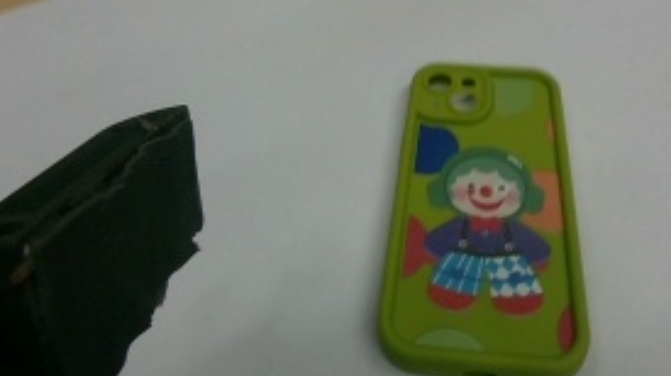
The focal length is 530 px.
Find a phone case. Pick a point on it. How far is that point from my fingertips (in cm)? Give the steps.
Where the fingertips would meet: pixel (455, 146), depth ≈ 11.4 cm
Phone case: pixel (484, 220), depth ≈ 21.6 cm
Forward = object depth − fingertip depth = 21.6 − 11.4 = 10.2 cm
Right of the fingertips ≈ 2.1 cm
Down from the fingertips ≈ 3.7 cm
Straight-line distance = √(forward² + right² + down²) = √(10.2² + 2.1² + 3.7²) = 11.1 cm
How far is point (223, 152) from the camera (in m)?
0.258
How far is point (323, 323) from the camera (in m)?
0.202
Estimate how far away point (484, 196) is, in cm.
22.4
